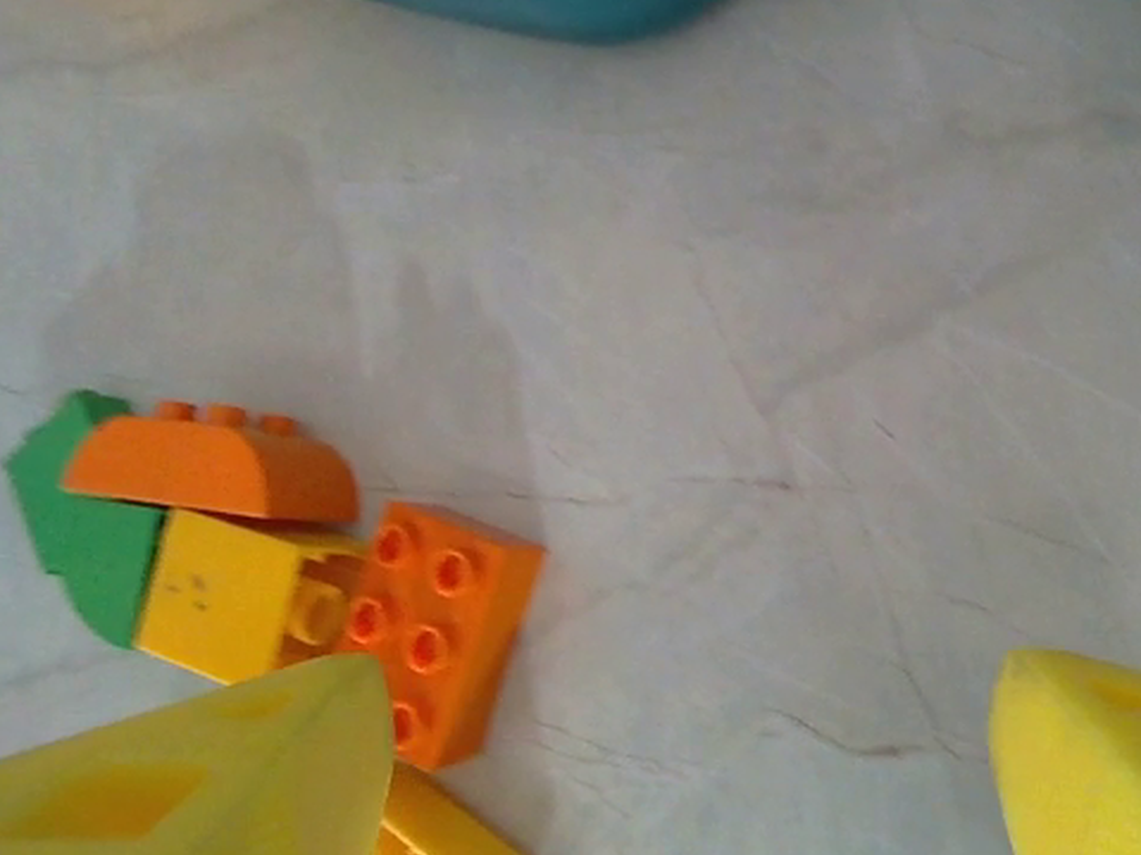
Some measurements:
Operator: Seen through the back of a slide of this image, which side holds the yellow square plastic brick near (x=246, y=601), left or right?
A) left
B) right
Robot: B)
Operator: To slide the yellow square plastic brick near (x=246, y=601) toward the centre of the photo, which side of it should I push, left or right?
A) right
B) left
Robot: B)
